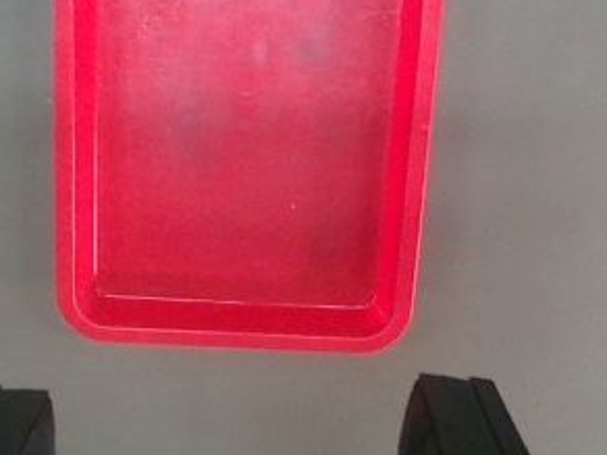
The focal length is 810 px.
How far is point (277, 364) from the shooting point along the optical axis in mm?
652

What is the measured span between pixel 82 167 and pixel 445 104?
0.884 feet

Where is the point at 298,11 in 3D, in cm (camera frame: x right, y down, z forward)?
(-0.4, -15.4, 56.2)

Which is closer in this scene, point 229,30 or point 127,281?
point 229,30

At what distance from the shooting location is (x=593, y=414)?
678 mm

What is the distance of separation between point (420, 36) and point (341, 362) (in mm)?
266

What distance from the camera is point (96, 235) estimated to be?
0.61 m

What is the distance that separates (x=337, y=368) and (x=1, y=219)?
286 mm

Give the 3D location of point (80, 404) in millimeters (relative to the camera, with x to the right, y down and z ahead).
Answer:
(-179, 140, 657)

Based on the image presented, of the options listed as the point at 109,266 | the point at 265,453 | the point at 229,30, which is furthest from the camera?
the point at 265,453

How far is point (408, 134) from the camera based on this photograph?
22.64 inches

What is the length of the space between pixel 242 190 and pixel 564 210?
0.808ft

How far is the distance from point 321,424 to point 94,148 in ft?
0.94

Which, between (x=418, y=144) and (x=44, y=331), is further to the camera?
(x=44, y=331)

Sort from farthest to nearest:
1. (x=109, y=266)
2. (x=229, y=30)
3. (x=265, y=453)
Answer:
1. (x=265, y=453)
2. (x=109, y=266)
3. (x=229, y=30)

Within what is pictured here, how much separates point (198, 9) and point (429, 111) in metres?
0.18

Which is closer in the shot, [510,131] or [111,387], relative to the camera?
[510,131]

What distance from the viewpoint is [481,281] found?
636 millimetres

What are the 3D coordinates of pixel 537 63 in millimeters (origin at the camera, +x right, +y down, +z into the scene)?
(171, -121, 583)

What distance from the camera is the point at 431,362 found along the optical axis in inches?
25.83

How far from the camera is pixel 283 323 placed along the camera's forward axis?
620mm

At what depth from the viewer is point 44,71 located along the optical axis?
22.49 inches

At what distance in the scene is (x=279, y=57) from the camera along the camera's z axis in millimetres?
572
